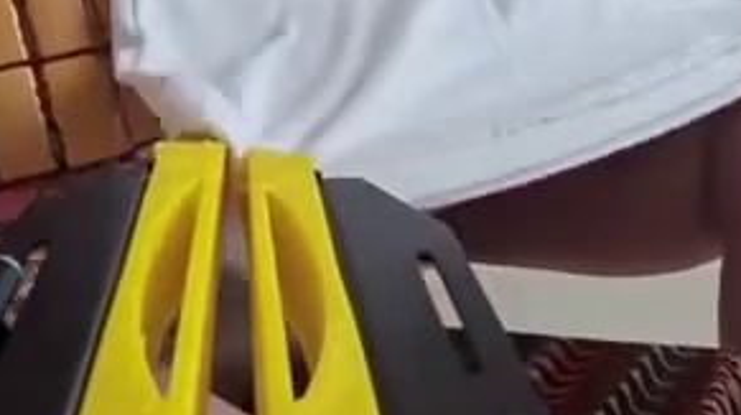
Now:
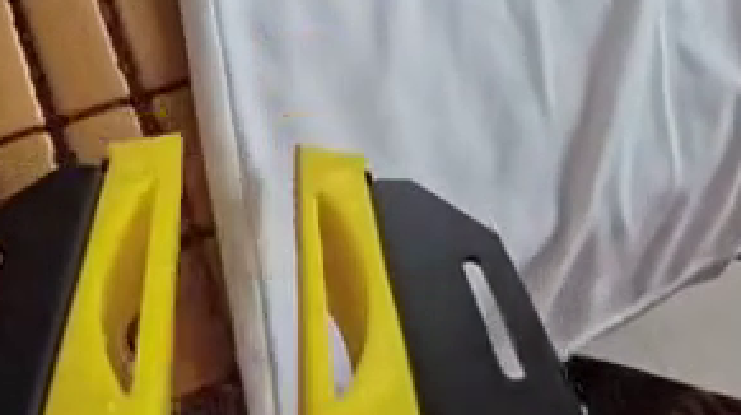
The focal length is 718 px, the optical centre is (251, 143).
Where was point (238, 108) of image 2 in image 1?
out of view
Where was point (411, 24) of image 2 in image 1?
out of view
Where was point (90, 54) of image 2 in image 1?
out of view
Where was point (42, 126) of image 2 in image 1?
out of view
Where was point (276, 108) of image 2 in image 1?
out of view
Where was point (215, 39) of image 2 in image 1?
out of view
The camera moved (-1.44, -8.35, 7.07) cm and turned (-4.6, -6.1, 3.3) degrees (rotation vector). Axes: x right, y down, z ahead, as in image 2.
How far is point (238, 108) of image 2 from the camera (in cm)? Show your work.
Same point in image 1: out of view, so can't triangulate
Depth ~ 21.3 cm
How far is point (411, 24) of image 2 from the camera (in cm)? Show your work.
Same point in image 1: out of view, so can't triangulate
Depth ~ 23.3 cm
